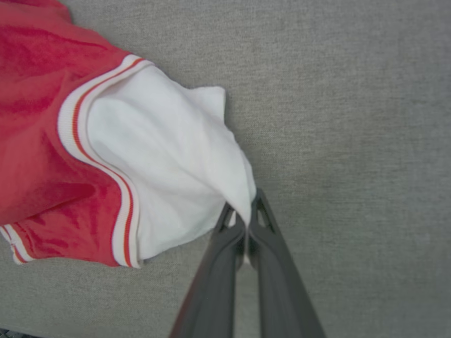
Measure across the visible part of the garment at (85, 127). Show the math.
True size ~ 15.3 cm
Edges: (85, 29), (85, 259)
Apparent size = 259 - 29 = 230 px
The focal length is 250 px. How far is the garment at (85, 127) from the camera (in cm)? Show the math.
Depth = focal length * true size / apparent size = 250 * 15.3 / 230 = 16.6 cm
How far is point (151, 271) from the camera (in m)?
0.16
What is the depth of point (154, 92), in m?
0.12
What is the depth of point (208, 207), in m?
0.13
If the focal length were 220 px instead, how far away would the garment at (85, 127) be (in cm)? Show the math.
Depth = focal length * true size / apparent size = 220 * 15.3 / 230 = 14.6 cm
